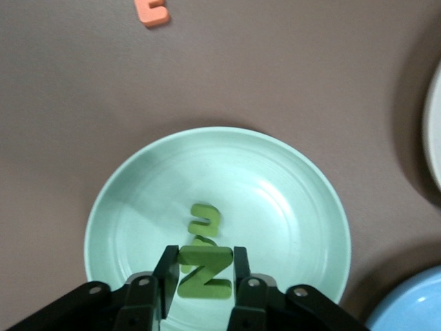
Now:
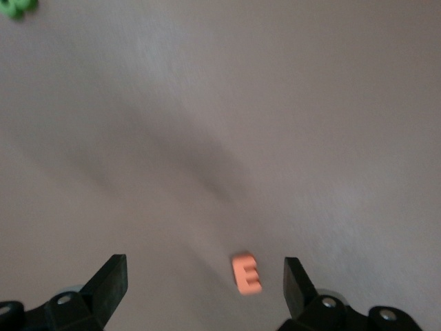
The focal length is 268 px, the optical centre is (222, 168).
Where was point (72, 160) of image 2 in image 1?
out of view
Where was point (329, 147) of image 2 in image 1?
out of view
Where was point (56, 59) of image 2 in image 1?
out of view
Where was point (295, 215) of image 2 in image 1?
out of view
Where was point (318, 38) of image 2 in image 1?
out of view
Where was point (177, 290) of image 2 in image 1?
[65, 34]
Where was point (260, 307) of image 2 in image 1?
[172, 52]
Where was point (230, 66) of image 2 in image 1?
out of view
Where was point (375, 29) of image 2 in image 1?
out of view
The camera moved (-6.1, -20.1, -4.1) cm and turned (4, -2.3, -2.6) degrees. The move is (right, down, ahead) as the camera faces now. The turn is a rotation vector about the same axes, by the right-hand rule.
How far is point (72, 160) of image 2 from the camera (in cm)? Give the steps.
Match in image 1: out of view, so can't triangulate
Depth by eye ≈ 23.6 cm
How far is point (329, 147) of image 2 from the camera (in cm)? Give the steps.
Match in image 1: out of view, so can't triangulate
Depth by eye ≈ 22.8 cm
